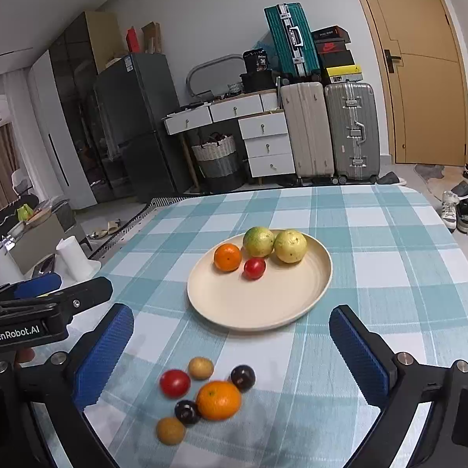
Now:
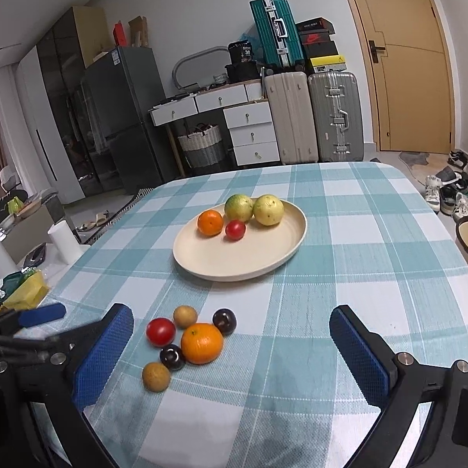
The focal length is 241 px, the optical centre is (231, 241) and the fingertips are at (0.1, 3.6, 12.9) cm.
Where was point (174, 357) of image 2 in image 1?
[190, 414]
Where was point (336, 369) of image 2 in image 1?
[354, 429]
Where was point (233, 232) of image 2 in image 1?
[252, 271]
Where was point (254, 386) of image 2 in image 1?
[271, 444]
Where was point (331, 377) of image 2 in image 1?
[348, 436]
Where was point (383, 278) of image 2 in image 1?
[408, 329]
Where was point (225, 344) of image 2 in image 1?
[243, 400]
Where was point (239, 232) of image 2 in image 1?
[258, 270]
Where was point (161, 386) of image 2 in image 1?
[176, 441]
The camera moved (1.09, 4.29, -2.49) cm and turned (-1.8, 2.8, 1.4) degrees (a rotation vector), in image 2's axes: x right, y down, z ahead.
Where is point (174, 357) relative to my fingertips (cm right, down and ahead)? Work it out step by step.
Same point in image 1: (190, 414)
Lens distortion: too large to triangulate
Depth by eye ≈ 20.2 cm
Right of the camera ≈ -5.4 cm
Down from the camera ≈ 10.9 cm
From the fingertips = (right, down, depth) - fingertips = (-5.4, 10.9, 20.2) - (0.1, 3.6, 12.9) = (-5.5, 7.3, 7.3) cm
Between the fingers? no
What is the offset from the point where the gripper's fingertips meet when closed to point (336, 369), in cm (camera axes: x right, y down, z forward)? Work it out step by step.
Same point in image 1: (354, 429)
Lens distortion: too large to triangulate
Depth by eye ≈ 17.2 cm
Right of the camera ≈ 9.1 cm
Down from the camera ≈ 11.1 cm
From the fingertips = (right, down, depth) - fingertips = (9.1, 11.1, 17.2) - (0.1, 3.6, 12.9) = (9.0, 7.5, 4.3) cm
Between the fingers? no
